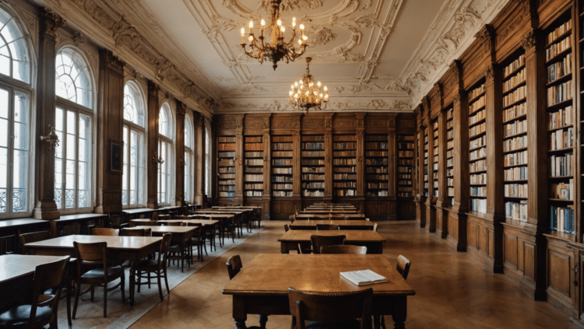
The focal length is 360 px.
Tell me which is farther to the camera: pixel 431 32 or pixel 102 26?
pixel 431 32

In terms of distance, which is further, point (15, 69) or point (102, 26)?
point (102, 26)

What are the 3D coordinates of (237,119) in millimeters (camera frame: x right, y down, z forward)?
(-2075, -1708, 13600)

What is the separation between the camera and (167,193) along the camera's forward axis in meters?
10.2

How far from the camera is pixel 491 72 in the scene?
5.69m

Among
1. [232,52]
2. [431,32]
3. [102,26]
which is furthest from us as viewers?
[232,52]

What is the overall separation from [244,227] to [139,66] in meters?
5.47

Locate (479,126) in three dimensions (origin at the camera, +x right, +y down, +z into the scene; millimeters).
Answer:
(3527, -719, 6772)

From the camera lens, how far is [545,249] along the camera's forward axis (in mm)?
4173

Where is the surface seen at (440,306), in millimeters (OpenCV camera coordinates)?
(1564, 1494, 3795)

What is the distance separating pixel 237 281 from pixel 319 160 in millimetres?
11269

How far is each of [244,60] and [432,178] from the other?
628 cm

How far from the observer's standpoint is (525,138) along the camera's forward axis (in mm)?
4992

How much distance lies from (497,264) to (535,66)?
288 centimetres

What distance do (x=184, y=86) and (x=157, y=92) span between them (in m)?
1.69

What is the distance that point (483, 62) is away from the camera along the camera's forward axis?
20.2 ft

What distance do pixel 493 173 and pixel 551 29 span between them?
2150mm

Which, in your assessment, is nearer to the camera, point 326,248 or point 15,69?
point 326,248

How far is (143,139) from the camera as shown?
873 centimetres

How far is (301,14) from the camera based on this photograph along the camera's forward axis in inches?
300

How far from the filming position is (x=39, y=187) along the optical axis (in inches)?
205

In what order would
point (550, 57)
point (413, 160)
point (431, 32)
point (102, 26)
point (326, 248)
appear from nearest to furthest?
point (326, 248)
point (550, 57)
point (102, 26)
point (431, 32)
point (413, 160)

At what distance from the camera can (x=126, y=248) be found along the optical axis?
3.59m
